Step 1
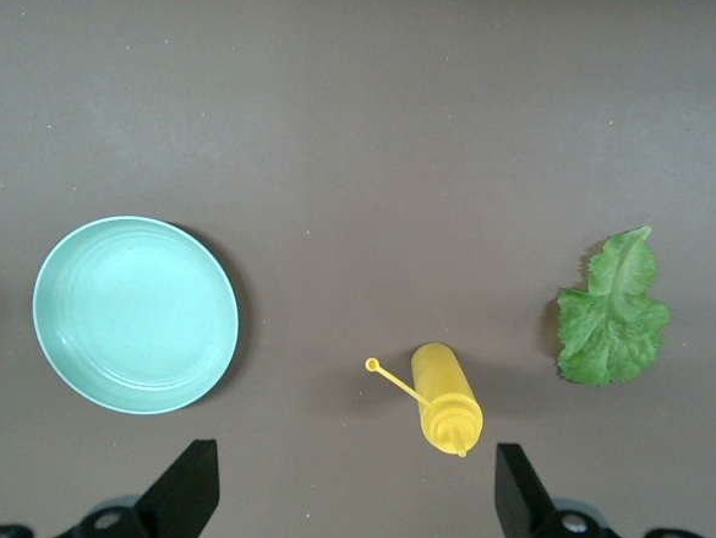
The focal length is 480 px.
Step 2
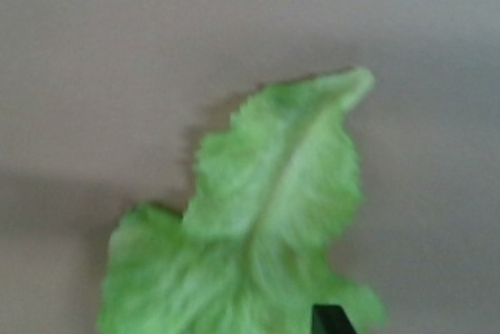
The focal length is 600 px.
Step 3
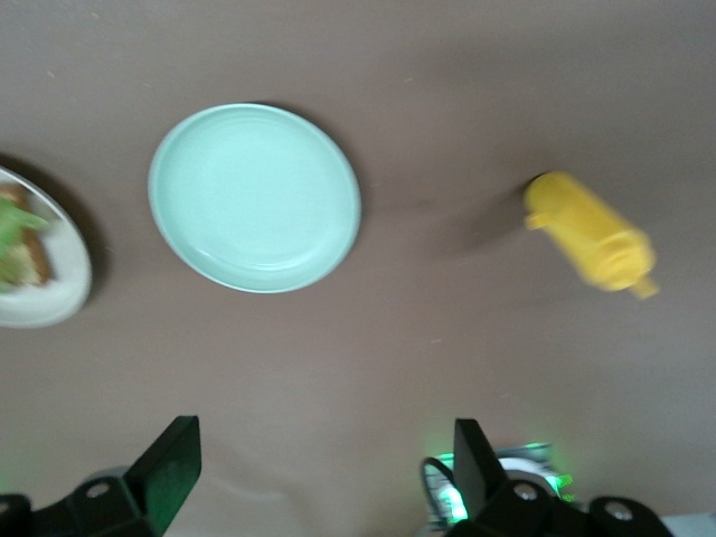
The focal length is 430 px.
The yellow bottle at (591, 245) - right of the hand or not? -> yes
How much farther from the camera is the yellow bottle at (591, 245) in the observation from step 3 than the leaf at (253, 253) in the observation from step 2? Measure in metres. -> 0.105 m
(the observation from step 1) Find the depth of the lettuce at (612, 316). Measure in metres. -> 0.477 m
